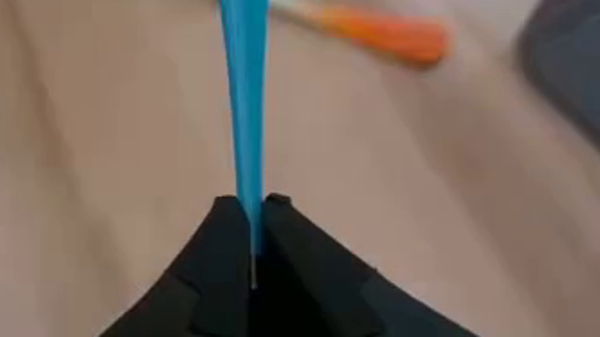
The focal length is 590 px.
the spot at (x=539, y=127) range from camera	22.4 centimetres
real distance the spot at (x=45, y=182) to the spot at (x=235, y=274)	12.2 centimetres
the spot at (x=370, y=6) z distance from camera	23.7 centimetres
